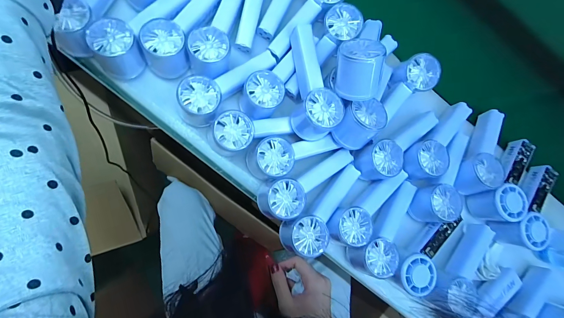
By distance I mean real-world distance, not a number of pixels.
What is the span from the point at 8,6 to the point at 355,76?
33.3cm

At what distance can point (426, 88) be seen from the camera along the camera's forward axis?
422mm

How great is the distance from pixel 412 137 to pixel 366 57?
0.186 metres

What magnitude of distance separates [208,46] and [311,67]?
5.46 inches

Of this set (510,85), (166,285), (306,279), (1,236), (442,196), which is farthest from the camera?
(510,85)

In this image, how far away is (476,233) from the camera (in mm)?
459

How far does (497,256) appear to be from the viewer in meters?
0.469

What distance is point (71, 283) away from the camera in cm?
18.9

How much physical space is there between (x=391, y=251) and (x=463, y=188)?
6.95 inches

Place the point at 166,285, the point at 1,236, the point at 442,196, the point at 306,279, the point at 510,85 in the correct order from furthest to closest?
the point at 510,85
the point at 166,285
the point at 442,196
the point at 306,279
the point at 1,236

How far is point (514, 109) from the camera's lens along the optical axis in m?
0.716

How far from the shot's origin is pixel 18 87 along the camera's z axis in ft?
0.708

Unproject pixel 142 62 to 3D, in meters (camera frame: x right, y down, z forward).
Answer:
(-0.194, -0.133, 0.384)

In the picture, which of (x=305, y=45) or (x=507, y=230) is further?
(x=507, y=230)

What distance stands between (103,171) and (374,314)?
2.418ft

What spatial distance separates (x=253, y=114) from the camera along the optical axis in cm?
40.6

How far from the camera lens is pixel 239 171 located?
1.376 ft

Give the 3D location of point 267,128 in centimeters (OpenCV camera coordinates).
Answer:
(-2.0, -4.4, 39.8)

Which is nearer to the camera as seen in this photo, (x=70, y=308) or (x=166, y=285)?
(x=70, y=308)

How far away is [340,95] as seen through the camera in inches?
14.12

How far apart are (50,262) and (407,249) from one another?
43.4 centimetres

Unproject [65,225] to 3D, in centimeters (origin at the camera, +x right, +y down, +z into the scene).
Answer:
(-16.1, 5.0, 20.6)

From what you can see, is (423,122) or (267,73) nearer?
(267,73)
